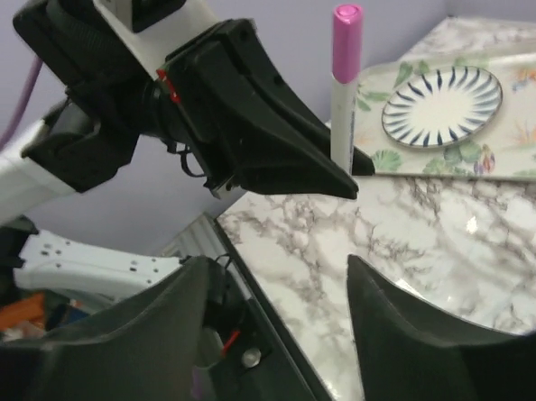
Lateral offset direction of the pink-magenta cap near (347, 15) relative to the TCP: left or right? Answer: Right
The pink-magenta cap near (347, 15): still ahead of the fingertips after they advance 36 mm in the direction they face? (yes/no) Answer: Yes
